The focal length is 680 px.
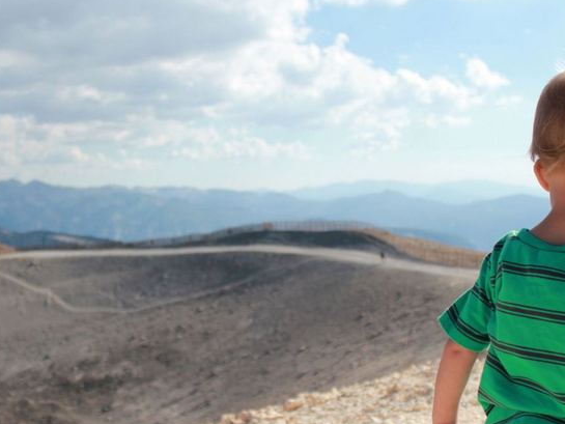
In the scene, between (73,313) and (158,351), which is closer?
(158,351)

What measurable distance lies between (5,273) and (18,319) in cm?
764

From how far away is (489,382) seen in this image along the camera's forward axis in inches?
115

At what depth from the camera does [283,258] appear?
145 ft

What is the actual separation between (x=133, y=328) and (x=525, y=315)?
3706 centimetres

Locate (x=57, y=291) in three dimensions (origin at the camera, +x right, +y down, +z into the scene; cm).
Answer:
(-1508, 537, 4523)

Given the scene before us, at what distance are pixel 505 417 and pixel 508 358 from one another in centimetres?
27

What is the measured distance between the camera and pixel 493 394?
2.90 metres

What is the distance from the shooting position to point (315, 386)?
22379mm

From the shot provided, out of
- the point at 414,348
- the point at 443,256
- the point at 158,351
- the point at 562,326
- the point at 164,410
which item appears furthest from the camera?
the point at 443,256

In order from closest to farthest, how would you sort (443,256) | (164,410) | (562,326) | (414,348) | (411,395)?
(562,326) → (411,395) → (414,348) → (164,410) → (443,256)

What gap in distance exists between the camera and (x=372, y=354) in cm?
2403

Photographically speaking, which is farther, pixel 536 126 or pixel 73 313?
pixel 73 313

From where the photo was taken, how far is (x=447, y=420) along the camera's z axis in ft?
10.3

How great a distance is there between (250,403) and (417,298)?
10663 millimetres

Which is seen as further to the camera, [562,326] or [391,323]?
[391,323]

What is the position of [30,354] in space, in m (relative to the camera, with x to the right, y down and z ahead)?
(-13.76, 7.77, 36.82)

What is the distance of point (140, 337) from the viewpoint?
35.9 m

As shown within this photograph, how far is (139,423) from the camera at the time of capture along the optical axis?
26.1m

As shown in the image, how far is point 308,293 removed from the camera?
36331mm

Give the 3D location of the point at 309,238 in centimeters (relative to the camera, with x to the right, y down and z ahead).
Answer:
(193, 197, 4889)

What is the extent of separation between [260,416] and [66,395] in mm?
20379

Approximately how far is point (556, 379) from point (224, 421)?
11.2 m
